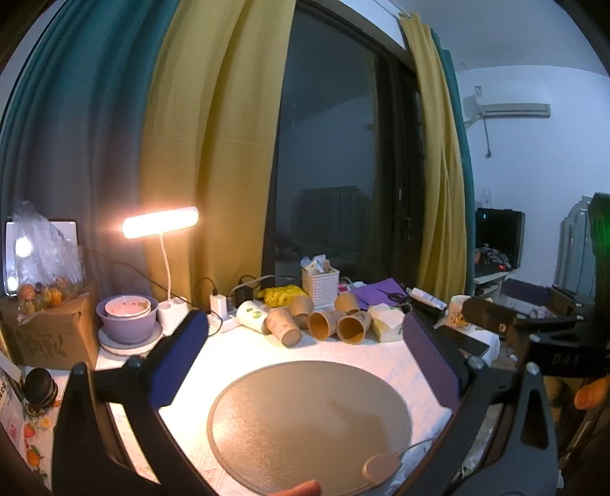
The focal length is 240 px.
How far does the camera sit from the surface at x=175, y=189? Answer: 18.5 in
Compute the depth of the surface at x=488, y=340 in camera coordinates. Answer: 18.2 in
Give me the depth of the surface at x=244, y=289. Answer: 25.2 in
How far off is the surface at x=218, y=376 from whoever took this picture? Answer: 15.0 in
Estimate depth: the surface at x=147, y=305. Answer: 17.9 in
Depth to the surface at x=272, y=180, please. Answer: 27.8 in
